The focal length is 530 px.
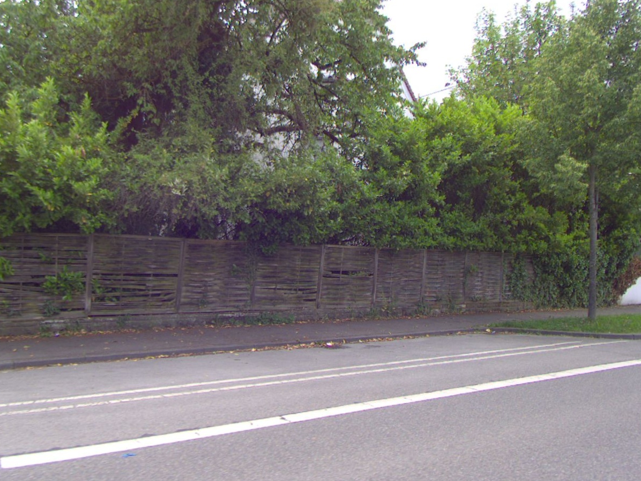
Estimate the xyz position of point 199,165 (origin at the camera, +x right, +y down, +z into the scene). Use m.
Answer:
(-2.22, -1.31, 9.52)

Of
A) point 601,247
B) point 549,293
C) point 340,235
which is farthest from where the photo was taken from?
point 601,247

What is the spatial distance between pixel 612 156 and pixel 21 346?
13860 millimetres

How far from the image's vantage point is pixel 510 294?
1759 centimetres

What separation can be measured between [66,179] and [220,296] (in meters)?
4.12

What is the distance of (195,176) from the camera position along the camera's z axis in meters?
9.58

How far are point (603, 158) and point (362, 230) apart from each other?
19.4 ft

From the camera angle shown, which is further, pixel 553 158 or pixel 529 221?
pixel 529 221

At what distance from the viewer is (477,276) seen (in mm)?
16462

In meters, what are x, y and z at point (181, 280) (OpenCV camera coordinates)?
(-2.83, 0.79, 10.46)

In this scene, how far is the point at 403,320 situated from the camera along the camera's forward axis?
1289 centimetres

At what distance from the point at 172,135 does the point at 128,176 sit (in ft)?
6.45

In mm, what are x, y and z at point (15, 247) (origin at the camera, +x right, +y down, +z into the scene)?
(-5280, 106, 8563)

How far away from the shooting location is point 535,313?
1486 cm

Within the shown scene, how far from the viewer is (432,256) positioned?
49.8 ft

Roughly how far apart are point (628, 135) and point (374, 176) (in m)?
5.61

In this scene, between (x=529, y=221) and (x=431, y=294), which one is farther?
(x=529, y=221)

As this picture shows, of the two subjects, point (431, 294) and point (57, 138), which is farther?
point (431, 294)

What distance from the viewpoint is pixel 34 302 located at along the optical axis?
8.79 meters

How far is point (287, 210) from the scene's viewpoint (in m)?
11.6

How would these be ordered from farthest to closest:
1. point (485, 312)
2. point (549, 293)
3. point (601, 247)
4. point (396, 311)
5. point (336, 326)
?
1. point (601, 247)
2. point (549, 293)
3. point (485, 312)
4. point (396, 311)
5. point (336, 326)

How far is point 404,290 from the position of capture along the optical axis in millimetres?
14543

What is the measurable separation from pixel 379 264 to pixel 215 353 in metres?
6.39
